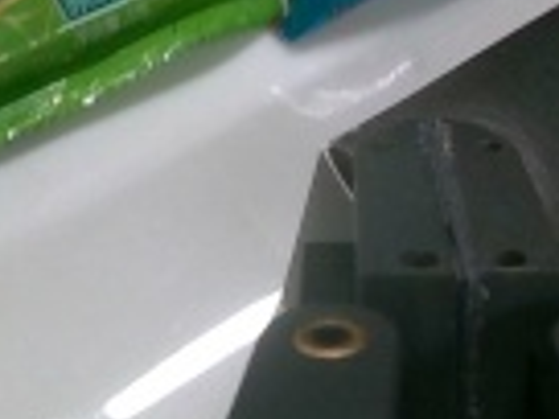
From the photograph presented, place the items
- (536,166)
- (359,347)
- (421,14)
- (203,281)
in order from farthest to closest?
(421,14) → (203,281) → (536,166) → (359,347)

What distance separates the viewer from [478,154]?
100mm

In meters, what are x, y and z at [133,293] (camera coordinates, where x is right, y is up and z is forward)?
(-0.026, -0.015, 0.163)

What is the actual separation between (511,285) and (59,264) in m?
0.106

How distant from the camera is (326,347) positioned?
0.240 feet

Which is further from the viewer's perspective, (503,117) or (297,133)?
(297,133)

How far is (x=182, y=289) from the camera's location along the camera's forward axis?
165mm

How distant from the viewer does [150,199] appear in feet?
0.568

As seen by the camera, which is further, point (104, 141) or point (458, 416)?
point (104, 141)

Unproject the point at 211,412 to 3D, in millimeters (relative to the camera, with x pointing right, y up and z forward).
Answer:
(-11, -34, 155)

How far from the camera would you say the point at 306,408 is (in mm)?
66

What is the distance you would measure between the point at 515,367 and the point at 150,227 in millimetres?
103

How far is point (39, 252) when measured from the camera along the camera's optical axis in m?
0.166

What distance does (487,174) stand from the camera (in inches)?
3.73

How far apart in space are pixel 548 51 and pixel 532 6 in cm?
9.0

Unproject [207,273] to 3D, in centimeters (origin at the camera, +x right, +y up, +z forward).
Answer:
(-1.3, -1.1, 16.7)

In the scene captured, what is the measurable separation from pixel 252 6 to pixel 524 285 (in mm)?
126

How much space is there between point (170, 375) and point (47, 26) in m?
0.068

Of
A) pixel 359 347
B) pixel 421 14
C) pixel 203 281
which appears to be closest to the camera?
pixel 359 347

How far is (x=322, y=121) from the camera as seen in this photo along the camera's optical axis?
0.612 feet

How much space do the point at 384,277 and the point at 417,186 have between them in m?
0.017

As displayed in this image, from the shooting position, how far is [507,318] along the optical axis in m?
0.078
